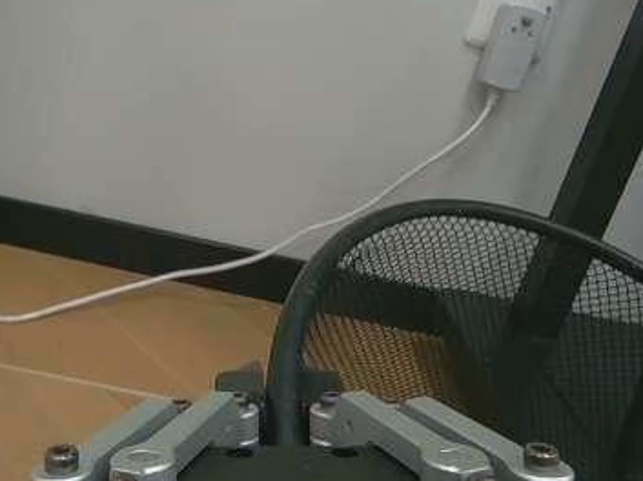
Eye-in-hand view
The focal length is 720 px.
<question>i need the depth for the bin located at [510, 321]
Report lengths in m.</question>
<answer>About 0.790 m from the camera.</answer>
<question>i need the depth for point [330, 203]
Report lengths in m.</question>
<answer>About 0.852 m from the camera.</answer>
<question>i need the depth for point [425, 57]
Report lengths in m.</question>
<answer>About 0.794 m from the camera.</answer>
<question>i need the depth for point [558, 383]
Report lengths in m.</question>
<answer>About 0.709 m from the camera.</answer>
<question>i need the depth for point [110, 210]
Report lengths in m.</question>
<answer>About 0.833 m from the camera.</answer>
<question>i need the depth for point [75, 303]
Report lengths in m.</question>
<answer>About 0.751 m from the camera.</answer>
